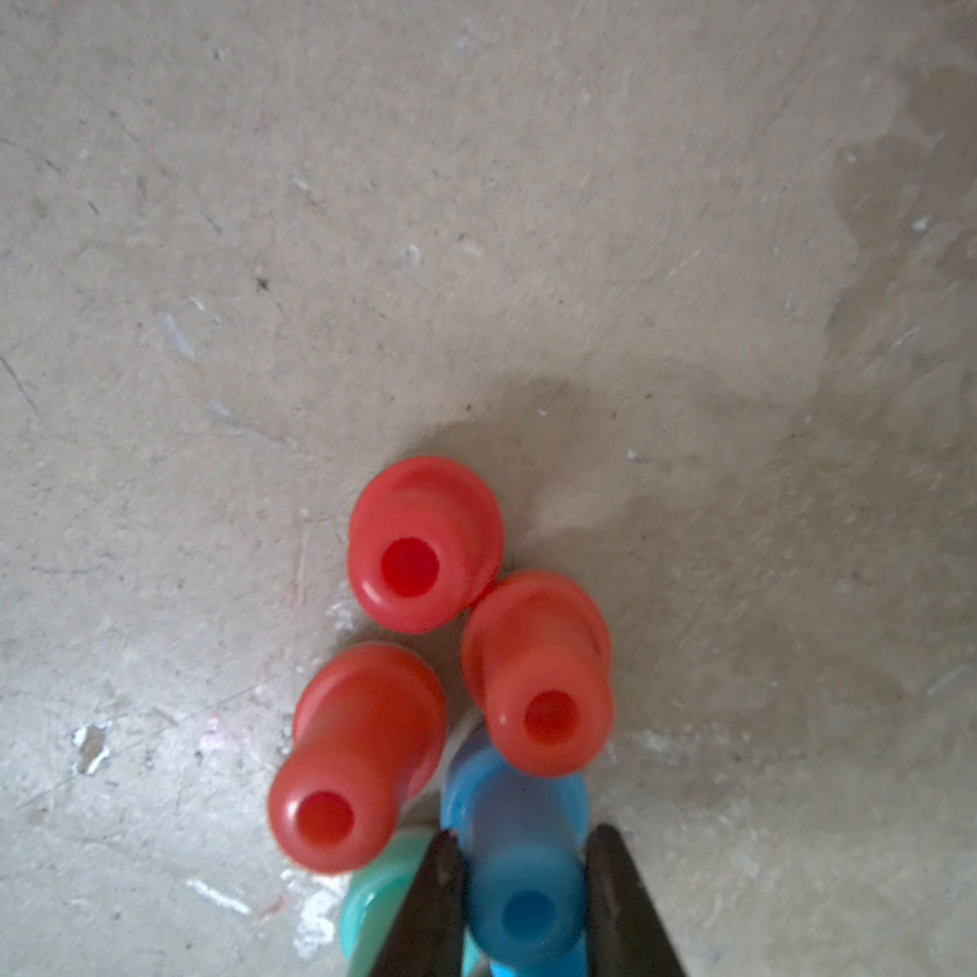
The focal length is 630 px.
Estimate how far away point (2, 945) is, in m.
0.120
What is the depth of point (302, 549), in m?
0.116
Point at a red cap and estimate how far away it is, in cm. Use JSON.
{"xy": [538, 635], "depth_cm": 9.0}
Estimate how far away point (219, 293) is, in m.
0.110
